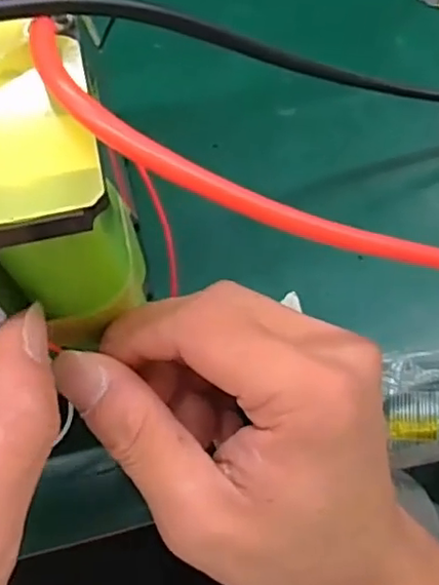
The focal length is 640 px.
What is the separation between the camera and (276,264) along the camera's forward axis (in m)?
0.280

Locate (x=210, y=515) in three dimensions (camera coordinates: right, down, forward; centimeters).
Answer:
(-0.2, 6.1, 17.4)

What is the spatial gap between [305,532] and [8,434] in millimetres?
82

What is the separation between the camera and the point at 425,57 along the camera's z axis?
32.9cm

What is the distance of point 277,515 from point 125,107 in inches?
8.69

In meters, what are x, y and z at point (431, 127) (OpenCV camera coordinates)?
(0.104, -0.081, 0.308)

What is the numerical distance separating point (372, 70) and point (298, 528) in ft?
0.808

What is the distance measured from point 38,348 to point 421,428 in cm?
15.9

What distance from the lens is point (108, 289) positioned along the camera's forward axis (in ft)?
0.628

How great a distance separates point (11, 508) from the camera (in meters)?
0.153

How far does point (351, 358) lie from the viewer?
186mm

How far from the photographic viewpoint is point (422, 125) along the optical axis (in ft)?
1.011

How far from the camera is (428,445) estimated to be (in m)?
0.252

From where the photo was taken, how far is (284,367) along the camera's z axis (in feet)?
0.555

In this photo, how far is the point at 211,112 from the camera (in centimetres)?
32.2

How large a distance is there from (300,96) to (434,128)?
6.8cm

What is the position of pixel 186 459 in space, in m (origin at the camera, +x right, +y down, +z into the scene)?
(-0.009, 0.047, 0.180)
